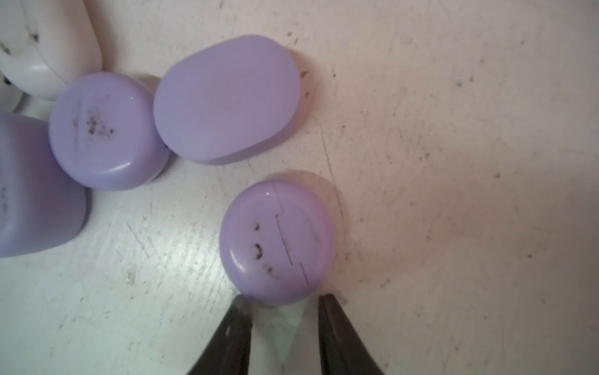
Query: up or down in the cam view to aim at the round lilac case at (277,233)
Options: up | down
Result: up
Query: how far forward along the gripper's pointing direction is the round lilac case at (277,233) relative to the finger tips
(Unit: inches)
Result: 0.2 inches
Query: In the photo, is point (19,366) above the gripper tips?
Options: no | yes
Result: no
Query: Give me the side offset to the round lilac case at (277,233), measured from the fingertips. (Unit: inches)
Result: 0.2 inches left
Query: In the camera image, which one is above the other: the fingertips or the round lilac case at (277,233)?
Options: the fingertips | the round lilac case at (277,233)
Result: the round lilac case at (277,233)
